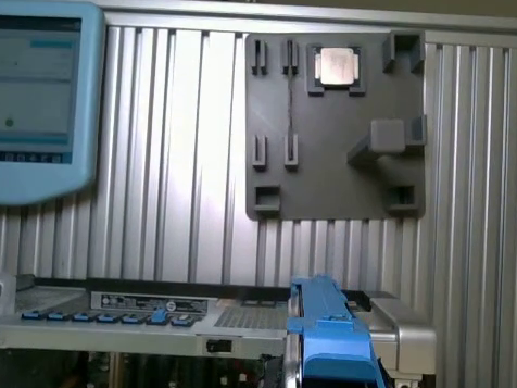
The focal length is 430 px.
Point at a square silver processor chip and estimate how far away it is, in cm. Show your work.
Position in the image: (336, 62)
Edges: (315, 66), (358, 66)
Apparent span = 358 - 315 = 43 px
Real span ≈ 4.9 cm
Distance = focal length · real span / apparent span = 430 · 4.9 / 43 = 49.0 cm
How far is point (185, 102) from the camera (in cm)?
50.1
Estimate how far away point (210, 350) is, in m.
0.326
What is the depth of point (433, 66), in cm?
50.5
